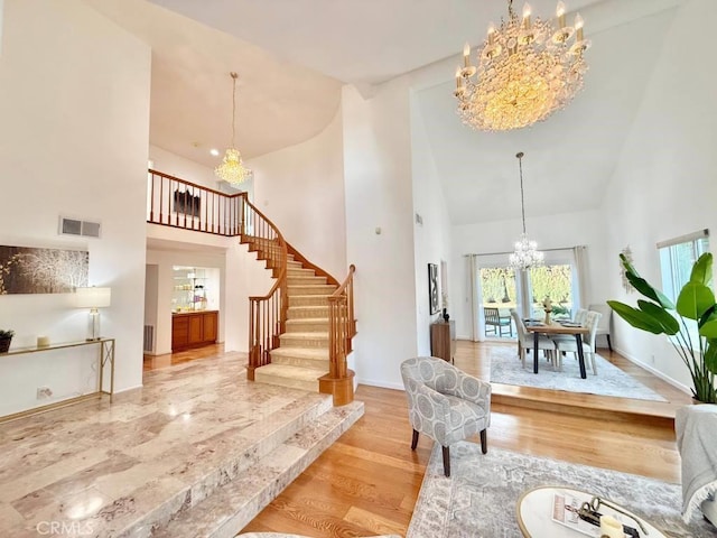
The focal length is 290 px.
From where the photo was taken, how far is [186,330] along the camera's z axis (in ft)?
22.9

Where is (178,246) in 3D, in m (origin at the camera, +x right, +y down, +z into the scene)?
(-3.61, -0.46, 5.89)

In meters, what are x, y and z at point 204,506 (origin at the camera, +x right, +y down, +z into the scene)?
(-1.05, 1.61, 2.00)

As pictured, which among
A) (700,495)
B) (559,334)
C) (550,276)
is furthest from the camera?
(550,276)

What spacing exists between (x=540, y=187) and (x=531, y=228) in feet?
4.12

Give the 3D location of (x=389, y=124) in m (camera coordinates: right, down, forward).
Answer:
(0.51, -2.36, 4.82)

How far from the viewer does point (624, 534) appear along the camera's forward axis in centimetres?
133

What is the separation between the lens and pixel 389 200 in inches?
187

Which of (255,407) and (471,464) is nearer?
(471,464)

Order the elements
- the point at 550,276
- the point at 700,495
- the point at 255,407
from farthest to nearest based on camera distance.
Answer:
the point at 550,276
the point at 255,407
the point at 700,495

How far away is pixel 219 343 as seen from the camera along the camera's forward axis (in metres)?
7.64

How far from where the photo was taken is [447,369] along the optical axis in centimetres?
304

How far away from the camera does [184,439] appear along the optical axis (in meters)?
2.54

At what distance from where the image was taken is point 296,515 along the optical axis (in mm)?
2070

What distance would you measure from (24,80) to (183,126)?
11.0 feet

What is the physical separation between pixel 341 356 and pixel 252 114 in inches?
211

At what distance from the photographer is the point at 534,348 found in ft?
16.5

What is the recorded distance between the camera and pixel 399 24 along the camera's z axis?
134 inches

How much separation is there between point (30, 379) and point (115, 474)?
2183mm

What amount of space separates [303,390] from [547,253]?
6796mm

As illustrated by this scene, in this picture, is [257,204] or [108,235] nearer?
[108,235]

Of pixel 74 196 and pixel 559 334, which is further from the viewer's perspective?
pixel 559 334

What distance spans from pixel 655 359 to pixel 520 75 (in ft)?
16.8
